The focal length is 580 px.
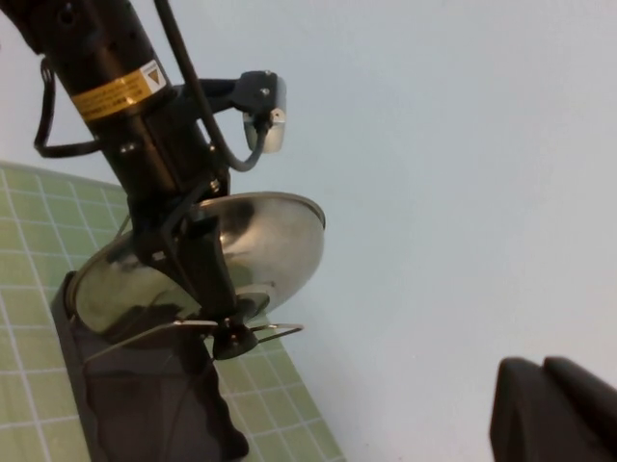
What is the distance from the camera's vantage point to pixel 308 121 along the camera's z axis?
0.763m

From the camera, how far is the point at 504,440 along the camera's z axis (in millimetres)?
111

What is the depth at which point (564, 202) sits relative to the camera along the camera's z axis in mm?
538

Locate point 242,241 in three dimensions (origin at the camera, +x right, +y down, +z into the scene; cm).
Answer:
(-4.7, -0.2, 42.8)

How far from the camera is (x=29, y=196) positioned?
0.690 meters

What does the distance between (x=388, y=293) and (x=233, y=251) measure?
0.913 feet

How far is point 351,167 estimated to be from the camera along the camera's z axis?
2.340 feet

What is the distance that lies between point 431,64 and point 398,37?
0.061 m

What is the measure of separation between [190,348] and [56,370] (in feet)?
0.511

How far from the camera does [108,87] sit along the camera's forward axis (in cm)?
31.6

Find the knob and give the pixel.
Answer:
(232, 343)

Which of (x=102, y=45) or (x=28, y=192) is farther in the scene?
(x=28, y=192)

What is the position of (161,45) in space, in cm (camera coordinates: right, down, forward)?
(-18.9, -25.8, 76.7)

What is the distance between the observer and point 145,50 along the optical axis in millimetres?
324

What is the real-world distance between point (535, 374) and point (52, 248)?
2.065ft

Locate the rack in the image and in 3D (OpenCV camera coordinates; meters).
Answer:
(136, 405), at (-0.159, 0.151, 0.549)

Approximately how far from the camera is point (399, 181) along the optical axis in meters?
0.665

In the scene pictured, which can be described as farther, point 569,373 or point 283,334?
point 283,334

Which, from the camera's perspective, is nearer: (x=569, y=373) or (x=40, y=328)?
(x=569, y=373)

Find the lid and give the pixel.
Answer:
(275, 242)
